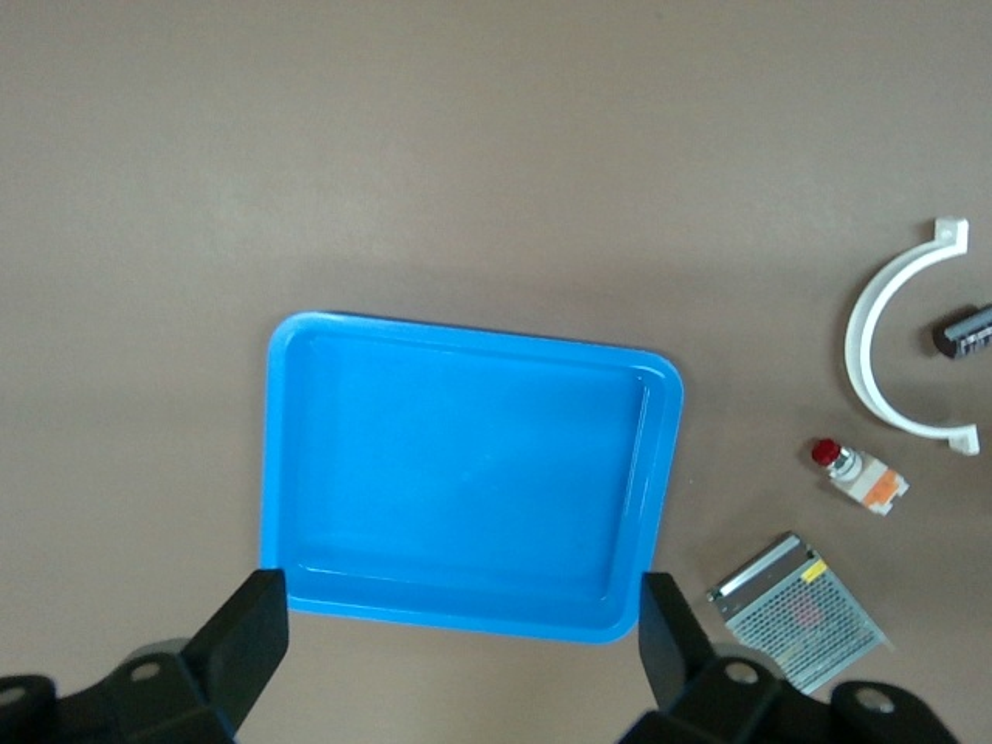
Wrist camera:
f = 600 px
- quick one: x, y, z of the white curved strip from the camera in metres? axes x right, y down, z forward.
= (0.355, -0.107, 0.472)
